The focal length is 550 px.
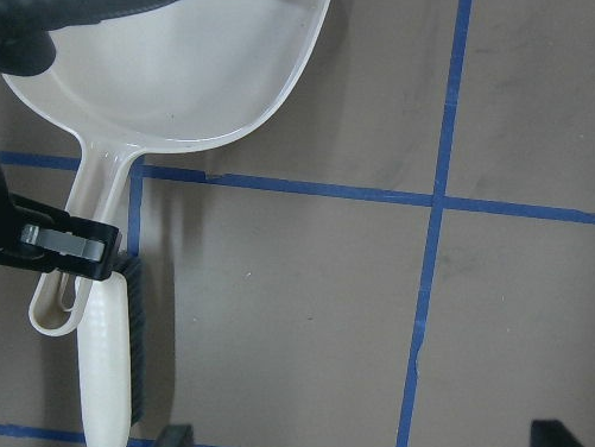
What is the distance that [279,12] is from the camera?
42.4 centimetres

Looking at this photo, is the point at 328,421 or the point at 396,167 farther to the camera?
the point at 328,421

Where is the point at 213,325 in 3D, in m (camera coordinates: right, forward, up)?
(-0.071, 0.467, -0.086)

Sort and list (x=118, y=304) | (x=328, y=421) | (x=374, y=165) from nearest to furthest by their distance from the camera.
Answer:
(x=118, y=304) → (x=374, y=165) → (x=328, y=421)

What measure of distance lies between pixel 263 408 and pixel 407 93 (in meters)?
0.291

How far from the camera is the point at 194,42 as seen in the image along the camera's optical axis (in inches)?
16.98

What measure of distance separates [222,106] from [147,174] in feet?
0.269

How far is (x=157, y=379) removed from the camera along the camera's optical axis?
1.566 ft

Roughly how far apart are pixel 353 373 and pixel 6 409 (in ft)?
1.000

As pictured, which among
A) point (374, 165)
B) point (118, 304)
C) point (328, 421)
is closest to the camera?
point (118, 304)

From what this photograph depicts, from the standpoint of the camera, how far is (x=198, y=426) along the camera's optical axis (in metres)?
0.482

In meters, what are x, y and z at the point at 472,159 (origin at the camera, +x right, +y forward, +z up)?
(0.140, 0.435, 0.051)

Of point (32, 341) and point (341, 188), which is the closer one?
point (341, 188)

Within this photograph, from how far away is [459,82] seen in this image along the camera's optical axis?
0.426m

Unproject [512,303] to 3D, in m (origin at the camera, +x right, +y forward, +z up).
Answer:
(0.180, 0.451, -0.067)

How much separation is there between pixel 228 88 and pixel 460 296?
0.253 metres

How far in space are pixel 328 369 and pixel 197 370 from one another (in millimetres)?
112

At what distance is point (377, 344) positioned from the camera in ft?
1.516

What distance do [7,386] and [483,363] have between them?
412 millimetres

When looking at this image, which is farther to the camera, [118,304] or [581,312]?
[581,312]

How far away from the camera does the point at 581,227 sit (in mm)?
438

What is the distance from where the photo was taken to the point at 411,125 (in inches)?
17.05

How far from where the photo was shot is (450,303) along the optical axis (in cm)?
45.3
